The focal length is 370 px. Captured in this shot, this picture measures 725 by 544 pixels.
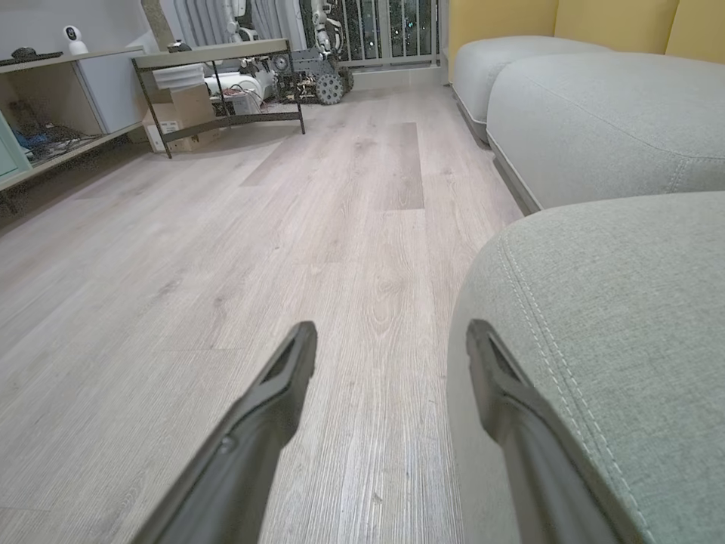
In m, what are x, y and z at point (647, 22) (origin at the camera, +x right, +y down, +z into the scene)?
(1.068, -0.939, 1.311)

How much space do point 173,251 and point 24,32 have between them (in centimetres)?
163.1

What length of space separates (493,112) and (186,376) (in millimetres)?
1290

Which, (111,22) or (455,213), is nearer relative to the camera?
(455,213)

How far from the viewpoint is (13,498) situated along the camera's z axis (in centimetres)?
55.4

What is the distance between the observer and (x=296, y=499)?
0.503 meters

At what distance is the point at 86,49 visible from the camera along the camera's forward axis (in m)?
2.129

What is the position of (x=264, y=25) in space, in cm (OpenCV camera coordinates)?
(-80.2, -203.1, 313.7)

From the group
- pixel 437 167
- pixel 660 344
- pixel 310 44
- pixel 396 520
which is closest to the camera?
pixel 660 344

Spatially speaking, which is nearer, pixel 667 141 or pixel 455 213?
pixel 667 141

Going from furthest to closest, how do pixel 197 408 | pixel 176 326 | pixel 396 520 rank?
pixel 176 326
pixel 197 408
pixel 396 520

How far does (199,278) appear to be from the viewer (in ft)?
3.284

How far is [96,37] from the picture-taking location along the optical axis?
220.5 centimetres

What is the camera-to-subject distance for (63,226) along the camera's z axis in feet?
4.703

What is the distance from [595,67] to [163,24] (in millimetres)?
2486

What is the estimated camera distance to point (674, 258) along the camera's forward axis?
0.815 ft

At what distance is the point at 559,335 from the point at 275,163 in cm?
173.0

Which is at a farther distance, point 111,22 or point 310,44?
point 310,44

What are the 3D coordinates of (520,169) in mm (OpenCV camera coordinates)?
(440, -283, 1021)

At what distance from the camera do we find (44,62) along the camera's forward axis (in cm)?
156.2

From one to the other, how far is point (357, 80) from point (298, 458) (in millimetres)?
3477

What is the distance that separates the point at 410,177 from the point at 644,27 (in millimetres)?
1054

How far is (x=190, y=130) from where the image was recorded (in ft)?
6.747
